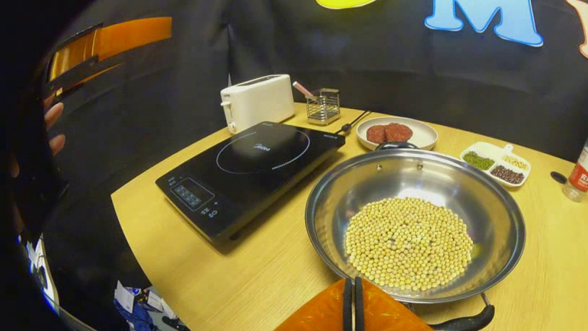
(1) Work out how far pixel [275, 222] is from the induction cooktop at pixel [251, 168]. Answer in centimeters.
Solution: 11.5 centimeters
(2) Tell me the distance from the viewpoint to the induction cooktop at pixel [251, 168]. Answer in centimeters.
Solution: 39.3 centimeters
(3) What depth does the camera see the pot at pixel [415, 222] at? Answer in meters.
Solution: 0.271 meters
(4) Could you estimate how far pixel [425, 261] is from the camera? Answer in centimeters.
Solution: 21.7 centimeters
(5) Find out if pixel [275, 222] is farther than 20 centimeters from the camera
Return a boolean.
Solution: True
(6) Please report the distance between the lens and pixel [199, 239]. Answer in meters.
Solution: 0.324 meters
